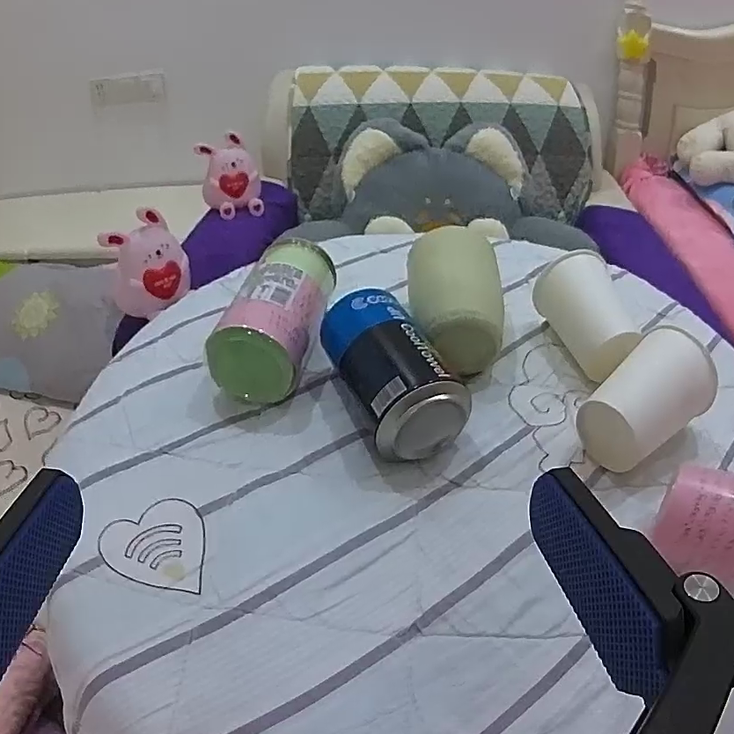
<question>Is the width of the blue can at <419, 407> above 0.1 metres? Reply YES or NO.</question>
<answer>NO</answer>
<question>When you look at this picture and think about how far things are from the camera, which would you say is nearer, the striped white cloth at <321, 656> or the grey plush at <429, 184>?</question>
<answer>the striped white cloth</answer>
